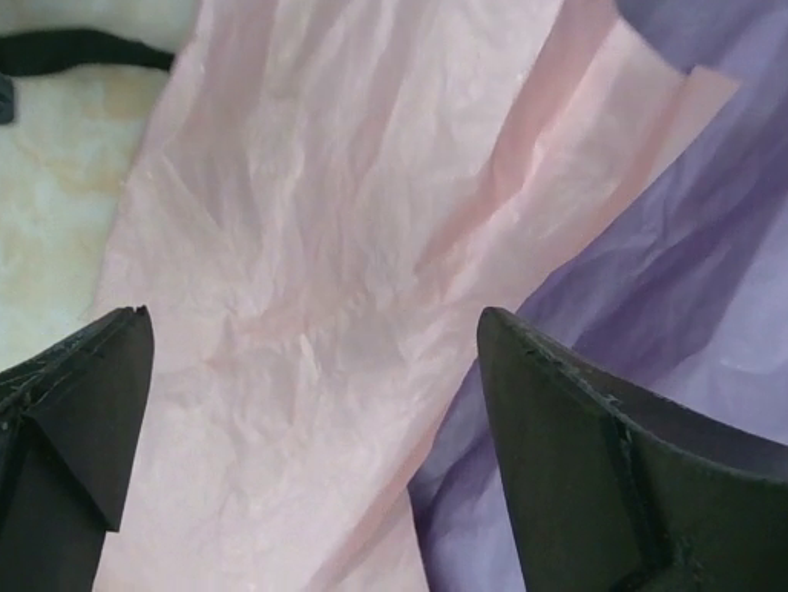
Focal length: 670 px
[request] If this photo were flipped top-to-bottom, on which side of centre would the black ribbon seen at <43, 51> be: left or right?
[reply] left
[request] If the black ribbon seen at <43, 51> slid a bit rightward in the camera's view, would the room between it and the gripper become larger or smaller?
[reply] smaller
